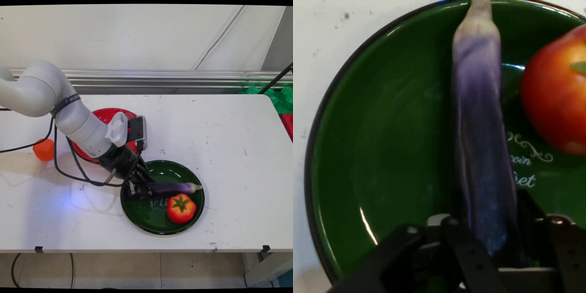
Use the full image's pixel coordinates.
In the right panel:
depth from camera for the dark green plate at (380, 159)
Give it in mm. I'd say 226 mm.
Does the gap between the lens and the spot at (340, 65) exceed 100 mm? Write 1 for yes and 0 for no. 1
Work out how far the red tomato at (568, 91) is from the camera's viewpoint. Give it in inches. Depth: 7.8 in.
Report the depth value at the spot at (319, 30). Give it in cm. The depth is 25.5 cm.
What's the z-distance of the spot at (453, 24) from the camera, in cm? It's roughly 23.4 cm from the lens.
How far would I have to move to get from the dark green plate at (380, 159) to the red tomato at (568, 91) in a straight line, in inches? It's about 4.5 in.
